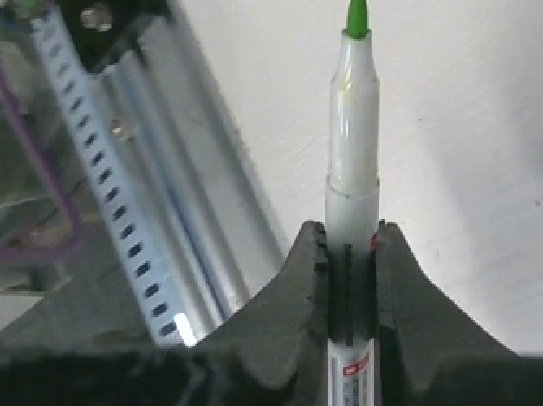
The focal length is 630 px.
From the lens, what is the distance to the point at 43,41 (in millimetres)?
376

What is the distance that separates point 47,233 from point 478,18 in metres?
0.323

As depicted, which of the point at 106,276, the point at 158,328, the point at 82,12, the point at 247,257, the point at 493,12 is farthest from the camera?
the point at 106,276

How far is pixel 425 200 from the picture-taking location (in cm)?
21.2

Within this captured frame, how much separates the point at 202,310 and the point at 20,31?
0.687 ft

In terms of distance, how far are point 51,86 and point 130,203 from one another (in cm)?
9.5

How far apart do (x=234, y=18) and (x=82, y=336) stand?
9.60 inches

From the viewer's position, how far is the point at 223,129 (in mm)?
279

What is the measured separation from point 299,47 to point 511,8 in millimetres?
85

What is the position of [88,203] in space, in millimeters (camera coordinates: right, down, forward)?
(-102, 0, 378)

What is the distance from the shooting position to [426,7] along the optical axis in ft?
0.644

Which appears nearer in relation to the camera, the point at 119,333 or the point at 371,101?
the point at 371,101

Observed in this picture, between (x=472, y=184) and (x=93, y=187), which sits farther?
(x=93, y=187)

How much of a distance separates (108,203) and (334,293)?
0.904 ft

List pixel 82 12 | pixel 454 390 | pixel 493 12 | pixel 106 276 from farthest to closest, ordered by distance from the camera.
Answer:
pixel 106 276
pixel 82 12
pixel 493 12
pixel 454 390

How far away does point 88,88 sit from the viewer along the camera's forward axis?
349 mm

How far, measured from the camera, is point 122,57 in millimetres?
322

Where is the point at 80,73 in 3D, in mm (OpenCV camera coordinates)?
(-101, -70, 351)

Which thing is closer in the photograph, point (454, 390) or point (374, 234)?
point (454, 390)

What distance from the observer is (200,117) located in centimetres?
28.9

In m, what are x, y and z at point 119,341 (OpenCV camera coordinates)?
(-0.085, 0.079, 0.383)

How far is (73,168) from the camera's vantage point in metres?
0.381

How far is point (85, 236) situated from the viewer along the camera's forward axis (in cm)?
38.9
